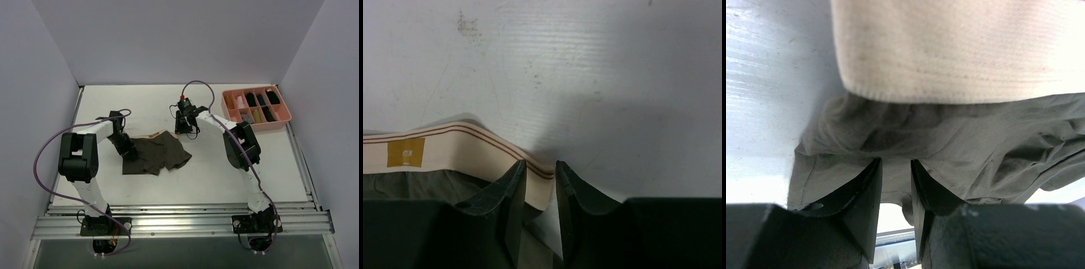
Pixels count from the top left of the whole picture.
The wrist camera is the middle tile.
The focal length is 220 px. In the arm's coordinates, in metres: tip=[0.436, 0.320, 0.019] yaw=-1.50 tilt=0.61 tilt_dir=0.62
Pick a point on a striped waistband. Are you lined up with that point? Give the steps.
Striped waistband: pixel (464, 148)
Where the gripper would land if lowered vertically: (538, 161)
Gap right in the picture ≈ -0.059 m
Gap up in the picture ≈ 0.002 m
Picture right, in the arm's axes = (cos(yaw), sin(yaw)) = (cos(-1.50), sin(-1.50)) = (0.071, -0.997)
Picture up, in the arm's axes = (-sin(yaw), cos(yaw)) = (0.997, 0.071)
Move = gap right × picture right + gap up × picture up = -0.059 × (0.071, -0.997) + 0.002 × (0.997, 0.071) = (-0.002, 0.059) m
Goal = tip + move = (0.436, 0.320) + (-0.002, 0.059) = (0.434, 0.379) m
Distance to move = √((-0.002)² + 0.059²) = 0.059 m
Lined up (within 0.02 m)? 0.059 ≥ 0.02, so no
